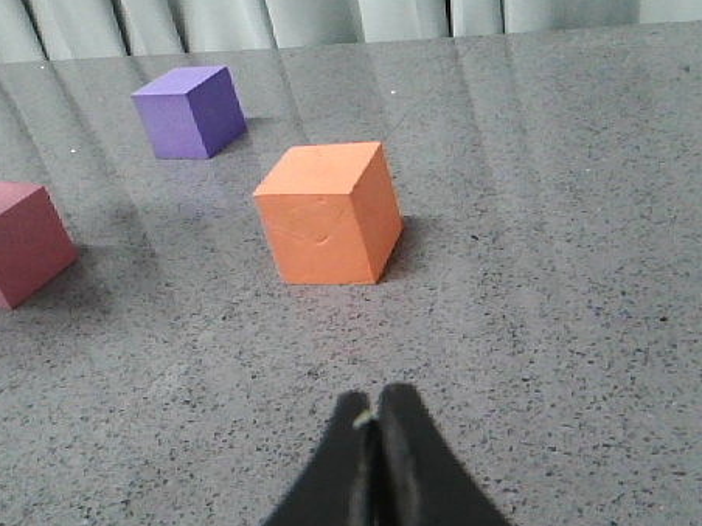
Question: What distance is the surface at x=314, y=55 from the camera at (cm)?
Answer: 82.3 cm

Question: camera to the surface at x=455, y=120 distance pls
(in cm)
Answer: 59.7 cm

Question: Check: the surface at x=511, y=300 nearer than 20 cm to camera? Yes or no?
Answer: No

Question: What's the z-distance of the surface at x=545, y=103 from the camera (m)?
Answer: 0.584 m

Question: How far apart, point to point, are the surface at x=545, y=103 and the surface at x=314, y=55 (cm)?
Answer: 32.2 cm

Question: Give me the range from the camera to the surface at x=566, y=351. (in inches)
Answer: 13.9 in

